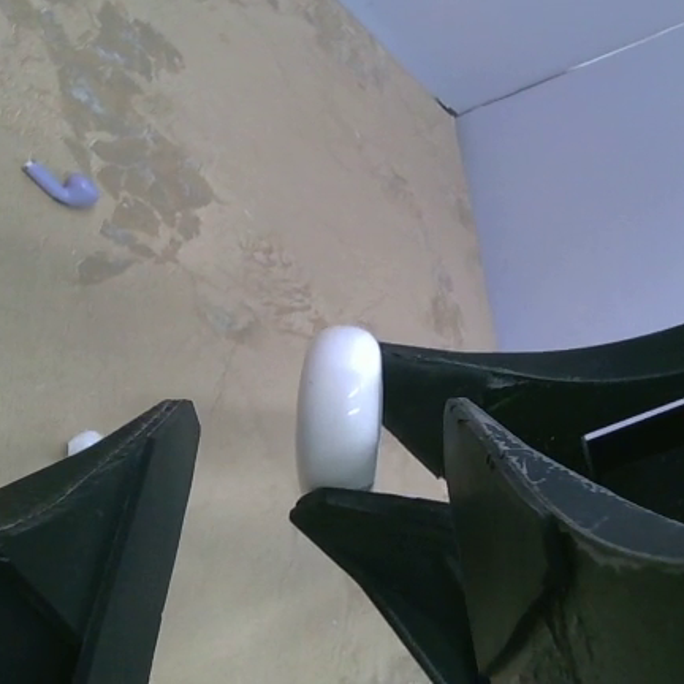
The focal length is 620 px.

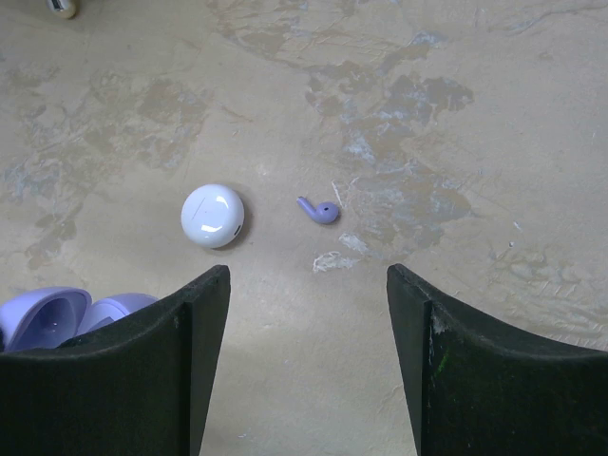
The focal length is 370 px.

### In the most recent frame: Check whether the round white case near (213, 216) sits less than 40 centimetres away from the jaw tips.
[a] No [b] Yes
b

